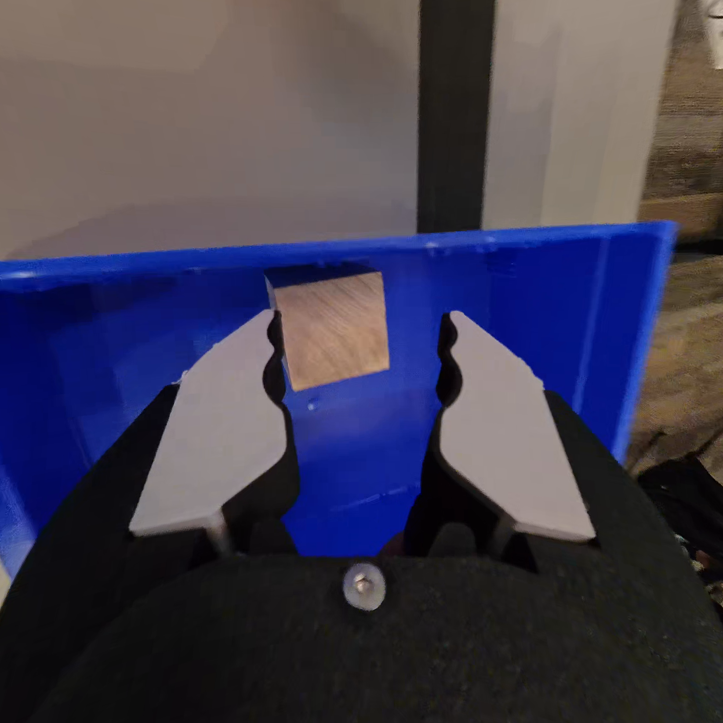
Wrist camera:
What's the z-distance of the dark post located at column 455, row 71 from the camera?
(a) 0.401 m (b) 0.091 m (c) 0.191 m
(c) 0.191 m
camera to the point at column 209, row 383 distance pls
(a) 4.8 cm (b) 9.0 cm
(b) 9.0 cm
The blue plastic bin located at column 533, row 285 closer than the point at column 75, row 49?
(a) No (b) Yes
(a) No
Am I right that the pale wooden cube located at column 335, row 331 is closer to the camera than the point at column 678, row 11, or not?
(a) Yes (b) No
(a) Yes
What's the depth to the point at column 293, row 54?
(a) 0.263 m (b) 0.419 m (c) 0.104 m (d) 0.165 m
(d) 0.165 m
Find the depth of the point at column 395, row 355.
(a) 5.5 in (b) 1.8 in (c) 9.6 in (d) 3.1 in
(c) 9.6 in
